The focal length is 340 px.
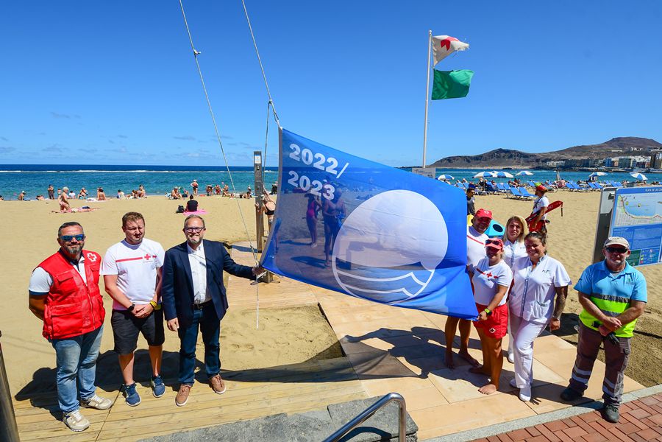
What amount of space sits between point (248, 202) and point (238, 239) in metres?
13.1

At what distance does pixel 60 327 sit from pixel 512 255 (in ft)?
15.2

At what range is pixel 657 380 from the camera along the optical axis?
13.4ft

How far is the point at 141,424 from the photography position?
10.1ft

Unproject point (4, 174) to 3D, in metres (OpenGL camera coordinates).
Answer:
(-66.34, 9.35, -70.00)

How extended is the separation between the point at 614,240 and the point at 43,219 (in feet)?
66.7

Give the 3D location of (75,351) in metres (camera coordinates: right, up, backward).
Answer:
(-2.28, -1.16, -3.07)

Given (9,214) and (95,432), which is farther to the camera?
(9,214)

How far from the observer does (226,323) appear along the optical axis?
5578mm

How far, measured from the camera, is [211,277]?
3486 mm

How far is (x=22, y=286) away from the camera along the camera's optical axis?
720 cm

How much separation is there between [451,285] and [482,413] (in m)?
1.26

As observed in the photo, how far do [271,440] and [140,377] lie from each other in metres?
2.65

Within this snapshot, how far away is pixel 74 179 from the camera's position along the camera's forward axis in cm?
5909

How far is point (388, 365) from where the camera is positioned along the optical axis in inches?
168

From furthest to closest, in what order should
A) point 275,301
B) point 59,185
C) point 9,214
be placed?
point 59,185, point 9,214, point 275,301

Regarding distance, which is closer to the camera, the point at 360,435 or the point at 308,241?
the point at 360,435

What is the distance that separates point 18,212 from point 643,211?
80.4 feet

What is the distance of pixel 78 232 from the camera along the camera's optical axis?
3018 millimetres

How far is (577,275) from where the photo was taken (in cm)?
818

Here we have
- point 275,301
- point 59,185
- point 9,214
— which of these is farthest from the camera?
point 59,185

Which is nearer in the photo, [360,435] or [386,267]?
[360,435]

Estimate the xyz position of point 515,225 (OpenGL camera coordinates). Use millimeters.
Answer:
(2267, -59, -4219)
